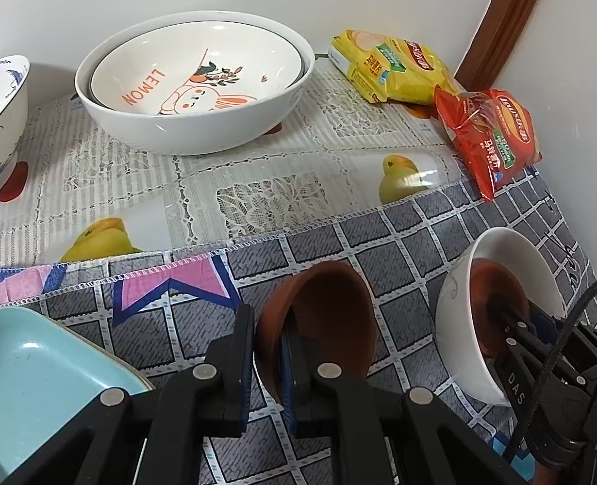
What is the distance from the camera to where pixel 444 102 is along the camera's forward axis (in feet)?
0.873

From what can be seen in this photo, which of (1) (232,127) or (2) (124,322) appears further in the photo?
(1) (232,127)

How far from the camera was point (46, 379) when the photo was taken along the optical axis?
108 mm

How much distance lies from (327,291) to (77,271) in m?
0.153

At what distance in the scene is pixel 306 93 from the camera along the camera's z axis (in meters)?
0.291

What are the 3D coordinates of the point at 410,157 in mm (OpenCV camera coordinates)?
(109, -80, 266)

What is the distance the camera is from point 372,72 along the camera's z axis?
0.278 metres

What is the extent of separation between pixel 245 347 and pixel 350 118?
0.261 meters

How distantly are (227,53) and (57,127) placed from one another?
195 mm

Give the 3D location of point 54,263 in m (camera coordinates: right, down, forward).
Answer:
(-0.165, 0.015, 0.153)

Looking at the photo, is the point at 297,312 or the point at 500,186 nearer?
the point at 297,312

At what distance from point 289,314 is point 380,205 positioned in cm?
15.4

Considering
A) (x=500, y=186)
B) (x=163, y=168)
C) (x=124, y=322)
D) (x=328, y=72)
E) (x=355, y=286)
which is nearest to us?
(x=355, y=286)

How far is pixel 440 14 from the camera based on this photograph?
34.4 centimetres

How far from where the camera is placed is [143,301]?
0.524 feet

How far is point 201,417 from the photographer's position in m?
0.060

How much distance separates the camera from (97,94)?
170mm

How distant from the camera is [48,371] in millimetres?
110

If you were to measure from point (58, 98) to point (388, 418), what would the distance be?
15.56 inches

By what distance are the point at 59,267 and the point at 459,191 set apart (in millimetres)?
343

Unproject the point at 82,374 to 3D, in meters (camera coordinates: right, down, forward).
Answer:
(-0.112, 0.072, 0.116)

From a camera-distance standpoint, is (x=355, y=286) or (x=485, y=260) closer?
(x=355, y=286)

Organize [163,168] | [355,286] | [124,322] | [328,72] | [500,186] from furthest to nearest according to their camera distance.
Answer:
[328,72] > [500,186] > [163,168] > [124,322] > [355,286]
